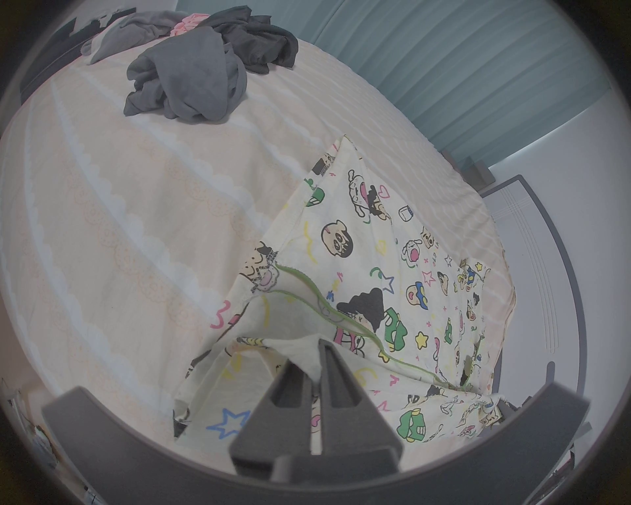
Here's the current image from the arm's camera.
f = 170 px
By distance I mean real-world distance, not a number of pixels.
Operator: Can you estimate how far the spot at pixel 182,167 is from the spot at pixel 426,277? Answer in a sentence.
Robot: A string stretched from the spot at pixel 426,277 to the spot at pixel 182,167 would measure 33.8 centimetres.
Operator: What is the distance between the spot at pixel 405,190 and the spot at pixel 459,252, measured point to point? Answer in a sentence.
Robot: Measured in 3D, the distance from the spot at pixel 405,190 to the spot at pixel 459,252 is 23.4 centimetres.
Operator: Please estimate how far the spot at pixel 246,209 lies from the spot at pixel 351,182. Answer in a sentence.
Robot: The spot at pixel 351,182 lies at a distance from the spot at pixel 246,209 of about 12.9 centimetres.
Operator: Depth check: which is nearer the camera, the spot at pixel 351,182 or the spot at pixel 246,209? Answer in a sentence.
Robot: Between the spot at pixel 351,182 and the spot at pixel 246,209, the one that comes first in depth is the spot at pixel 246,209.
